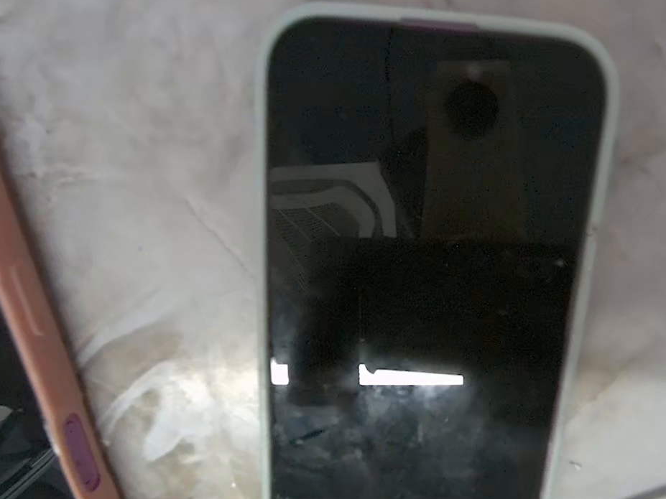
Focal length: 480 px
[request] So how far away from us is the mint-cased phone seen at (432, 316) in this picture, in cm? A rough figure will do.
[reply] 11 cm
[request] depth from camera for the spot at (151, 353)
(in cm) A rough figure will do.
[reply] 14 cm
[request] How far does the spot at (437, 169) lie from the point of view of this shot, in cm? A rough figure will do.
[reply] 10 cm
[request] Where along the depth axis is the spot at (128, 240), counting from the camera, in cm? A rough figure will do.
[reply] 13 cm
